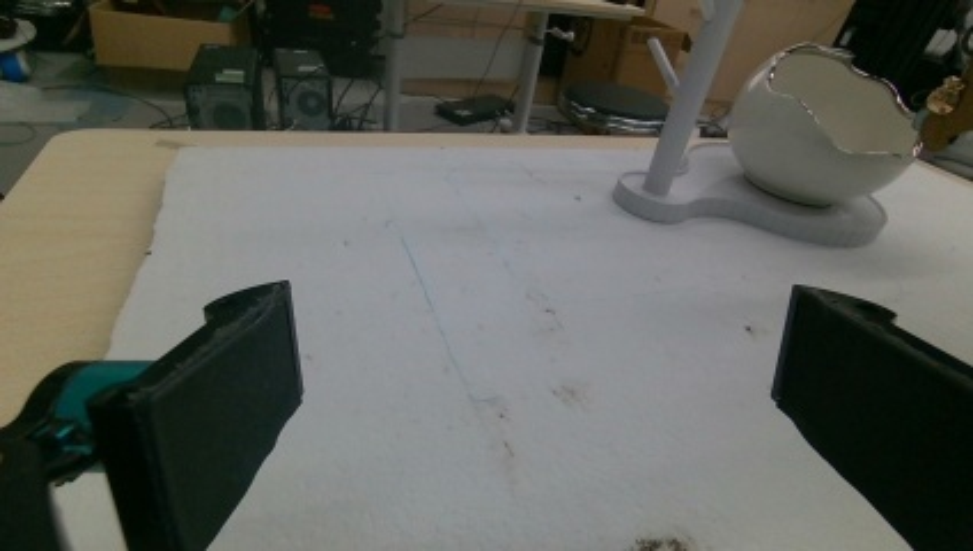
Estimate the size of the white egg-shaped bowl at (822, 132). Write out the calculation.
Physical size ≈ 14.1 cm
Edges: (742, 164), (894, 88)
Size in pixels = √((894 - 742)² + (164 - 88)²) = 170 px
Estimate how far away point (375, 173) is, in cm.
36.3
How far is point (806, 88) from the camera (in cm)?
41.8
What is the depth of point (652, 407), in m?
0.221
